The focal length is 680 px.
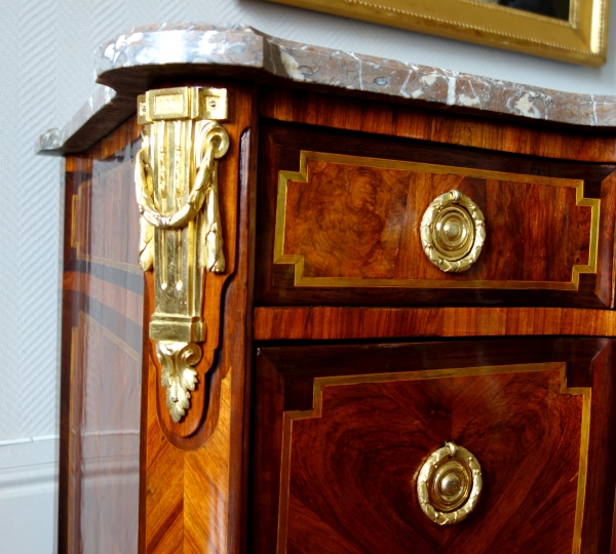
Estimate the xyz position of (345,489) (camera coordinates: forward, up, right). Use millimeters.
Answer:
(439, -136, 24)

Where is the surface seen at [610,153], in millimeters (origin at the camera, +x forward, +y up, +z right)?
(516, 93, 228)

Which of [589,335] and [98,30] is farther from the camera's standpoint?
[98,30]

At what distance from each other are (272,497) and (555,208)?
0.96 feet

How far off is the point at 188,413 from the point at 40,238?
21.1 inches

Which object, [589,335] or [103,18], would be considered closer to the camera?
[589,335]

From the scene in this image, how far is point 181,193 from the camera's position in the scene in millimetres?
379

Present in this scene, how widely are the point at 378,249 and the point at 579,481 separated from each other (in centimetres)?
26

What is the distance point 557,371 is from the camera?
52 cm

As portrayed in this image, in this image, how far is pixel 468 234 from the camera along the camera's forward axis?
473 millimetres

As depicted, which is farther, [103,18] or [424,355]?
[103,18]

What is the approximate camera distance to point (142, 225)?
0.41 meters

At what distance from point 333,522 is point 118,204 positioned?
302mm

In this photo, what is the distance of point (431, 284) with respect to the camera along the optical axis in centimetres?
47

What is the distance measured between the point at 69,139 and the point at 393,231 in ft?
1.24

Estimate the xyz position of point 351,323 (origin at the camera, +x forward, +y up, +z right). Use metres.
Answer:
(0.43, -0.03, 0.03)

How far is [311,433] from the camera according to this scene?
427mm

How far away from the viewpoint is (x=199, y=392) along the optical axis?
399 mm

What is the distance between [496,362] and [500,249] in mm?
81

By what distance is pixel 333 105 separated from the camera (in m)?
0.42

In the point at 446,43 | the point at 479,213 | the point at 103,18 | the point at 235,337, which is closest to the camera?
the point at 235,337

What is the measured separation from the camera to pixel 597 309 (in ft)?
1.73

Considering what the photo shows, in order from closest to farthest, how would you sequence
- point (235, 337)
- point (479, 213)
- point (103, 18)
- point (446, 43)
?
1. point (235, 337)
2. point (479, 213)
3. point (103, 18)
4. point (446, 43)
